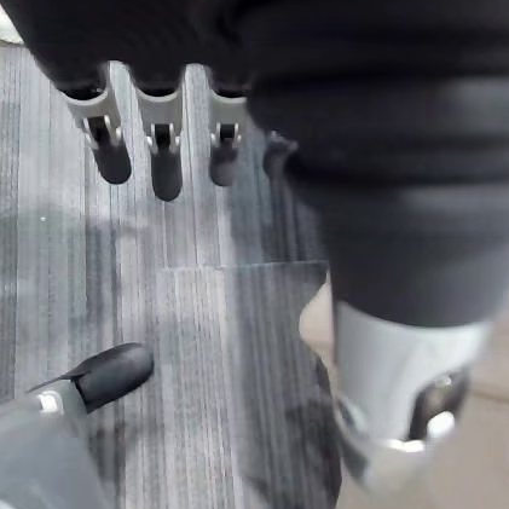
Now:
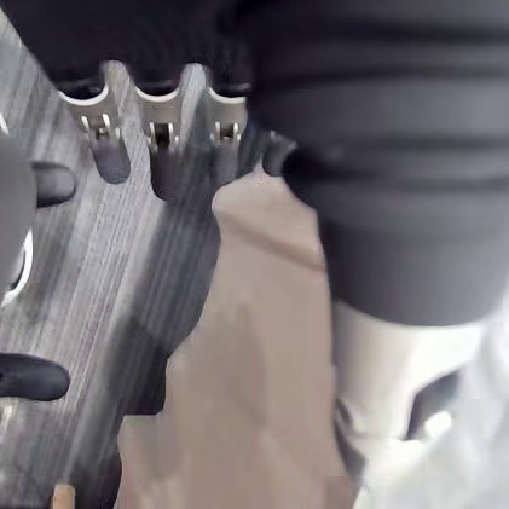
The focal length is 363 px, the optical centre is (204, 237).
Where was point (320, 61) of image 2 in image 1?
on the gripper
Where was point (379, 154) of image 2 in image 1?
on the gripper
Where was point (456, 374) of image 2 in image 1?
on the gripper
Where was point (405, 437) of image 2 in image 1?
on the gripper
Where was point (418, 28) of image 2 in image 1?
on the gripper
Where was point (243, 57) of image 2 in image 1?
on the gripper
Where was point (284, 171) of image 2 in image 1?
on the gripper
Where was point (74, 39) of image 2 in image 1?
on the gripper
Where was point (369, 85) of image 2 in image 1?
on the gripper
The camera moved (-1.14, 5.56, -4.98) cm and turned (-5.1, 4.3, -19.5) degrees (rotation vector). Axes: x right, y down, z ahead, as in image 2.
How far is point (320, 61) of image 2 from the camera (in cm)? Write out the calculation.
Same point in image 1: it moves with the camera, so can't triangulate
Depth ~ 4.8 cm
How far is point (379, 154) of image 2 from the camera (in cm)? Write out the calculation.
Same point in image 1: it moves with the camera, so can't triangulate
Depth ~ 5.0 cm
